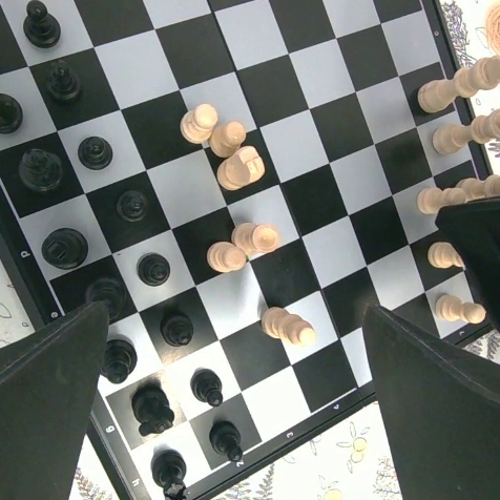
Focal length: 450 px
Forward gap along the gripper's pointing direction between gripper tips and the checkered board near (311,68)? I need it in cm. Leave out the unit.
15.8
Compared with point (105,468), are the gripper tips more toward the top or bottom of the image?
top
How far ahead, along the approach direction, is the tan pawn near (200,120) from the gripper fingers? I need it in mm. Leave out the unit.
98
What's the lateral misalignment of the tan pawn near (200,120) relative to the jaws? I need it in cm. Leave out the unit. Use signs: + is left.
1.8
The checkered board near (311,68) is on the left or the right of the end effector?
right
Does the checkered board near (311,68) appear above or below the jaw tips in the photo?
above
